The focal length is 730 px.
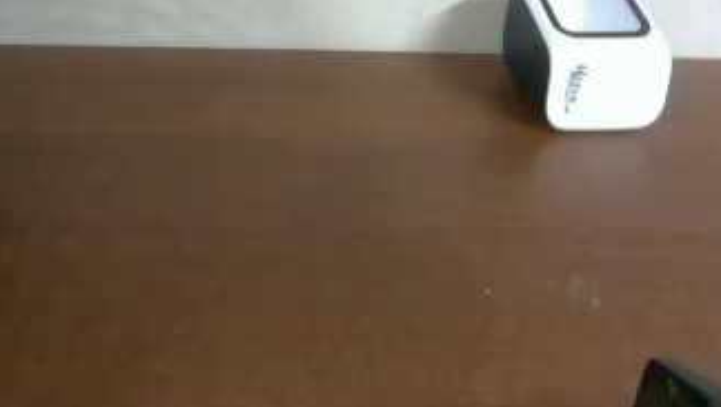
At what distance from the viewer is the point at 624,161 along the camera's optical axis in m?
0.511

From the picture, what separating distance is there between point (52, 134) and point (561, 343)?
34.3 centimetres

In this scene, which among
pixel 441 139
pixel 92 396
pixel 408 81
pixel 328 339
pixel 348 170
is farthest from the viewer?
pixel 408 81

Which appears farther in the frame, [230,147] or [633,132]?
[633,132]

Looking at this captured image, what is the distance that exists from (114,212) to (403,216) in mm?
169

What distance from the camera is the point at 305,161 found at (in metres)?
0.474

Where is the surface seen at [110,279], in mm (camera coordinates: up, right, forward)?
(-39, -129, 363)

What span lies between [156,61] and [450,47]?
255 millimetres

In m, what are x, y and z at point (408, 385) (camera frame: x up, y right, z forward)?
(-0.080, 0.020, 0.329)

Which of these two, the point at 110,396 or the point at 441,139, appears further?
the point at 441,139

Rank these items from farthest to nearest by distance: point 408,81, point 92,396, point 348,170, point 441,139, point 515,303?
point 408,81 → point 441,139 → point 348,170 → point 515,303 → point 92,396

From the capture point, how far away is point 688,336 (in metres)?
0.374

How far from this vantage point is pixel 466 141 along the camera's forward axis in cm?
51.6

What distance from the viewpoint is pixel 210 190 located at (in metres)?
0.437

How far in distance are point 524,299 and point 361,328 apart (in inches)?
3.48

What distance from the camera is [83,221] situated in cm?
40.0

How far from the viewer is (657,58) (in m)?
0.517

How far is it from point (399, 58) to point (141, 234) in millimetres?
312

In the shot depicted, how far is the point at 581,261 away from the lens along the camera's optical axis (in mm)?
415

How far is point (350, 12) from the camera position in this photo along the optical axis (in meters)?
0.612

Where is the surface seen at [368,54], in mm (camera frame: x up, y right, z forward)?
(130, 5, 624)

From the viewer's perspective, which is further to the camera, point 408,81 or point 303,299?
point 408,81

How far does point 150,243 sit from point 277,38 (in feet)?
0.937
